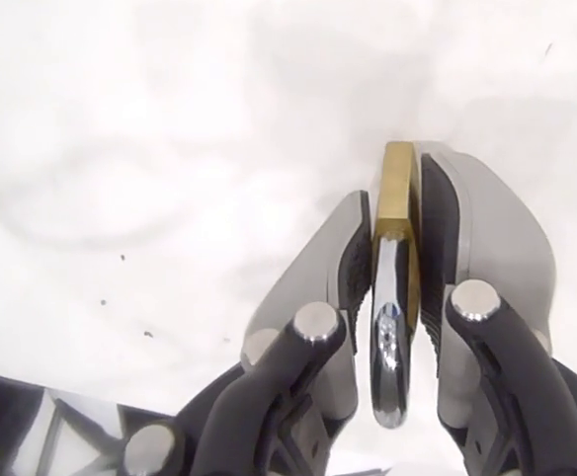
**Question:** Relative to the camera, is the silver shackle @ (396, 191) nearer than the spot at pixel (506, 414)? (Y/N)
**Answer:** N.

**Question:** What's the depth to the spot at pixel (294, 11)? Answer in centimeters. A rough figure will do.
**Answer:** 11cm.

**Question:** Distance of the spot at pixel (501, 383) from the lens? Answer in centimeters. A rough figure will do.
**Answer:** 7cm.

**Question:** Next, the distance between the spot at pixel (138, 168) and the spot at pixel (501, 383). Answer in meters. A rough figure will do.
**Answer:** 0.12m.

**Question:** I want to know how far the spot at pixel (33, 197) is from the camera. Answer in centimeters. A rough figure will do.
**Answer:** 17cm.

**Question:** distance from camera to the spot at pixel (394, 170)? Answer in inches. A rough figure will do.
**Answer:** 5in.

